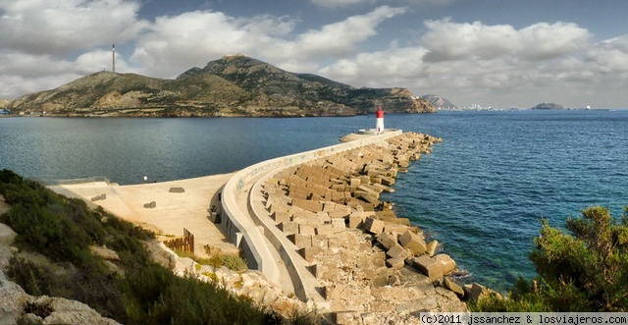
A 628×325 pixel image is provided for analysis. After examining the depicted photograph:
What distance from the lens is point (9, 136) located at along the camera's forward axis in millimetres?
76188

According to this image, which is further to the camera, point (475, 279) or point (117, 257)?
point (475, 279)

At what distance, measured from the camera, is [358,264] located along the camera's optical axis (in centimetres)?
1438

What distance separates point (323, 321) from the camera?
28.3ft

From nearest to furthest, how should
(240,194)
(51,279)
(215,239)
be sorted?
(51,279) → (215,239) → (240,194)

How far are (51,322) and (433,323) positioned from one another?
821 cm

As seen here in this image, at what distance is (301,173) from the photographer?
28.9 m

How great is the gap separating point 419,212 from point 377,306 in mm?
14888

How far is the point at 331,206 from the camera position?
68.6ft

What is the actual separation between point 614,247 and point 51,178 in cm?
4251

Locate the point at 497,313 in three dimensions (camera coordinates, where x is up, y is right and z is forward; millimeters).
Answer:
(-2865, 3470, 6840)

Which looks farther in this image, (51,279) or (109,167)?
(109,167)

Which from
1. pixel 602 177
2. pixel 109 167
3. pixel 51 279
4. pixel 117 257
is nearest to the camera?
pixel 51 279

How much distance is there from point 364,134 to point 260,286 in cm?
5625

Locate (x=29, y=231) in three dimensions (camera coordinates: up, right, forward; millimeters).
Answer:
(-1642, -6792, 8625)

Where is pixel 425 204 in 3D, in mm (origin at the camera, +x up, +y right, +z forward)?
(-3186, 8409, 27234)

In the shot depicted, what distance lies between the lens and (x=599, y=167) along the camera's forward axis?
40875 mm

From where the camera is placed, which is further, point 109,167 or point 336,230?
point 109,167

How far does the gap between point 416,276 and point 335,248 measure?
3.43 meters

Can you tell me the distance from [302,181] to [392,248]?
1172 cm

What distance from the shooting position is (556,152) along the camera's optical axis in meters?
53.7

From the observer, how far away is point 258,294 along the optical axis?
941 cm

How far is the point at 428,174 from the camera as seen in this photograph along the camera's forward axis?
38.6m
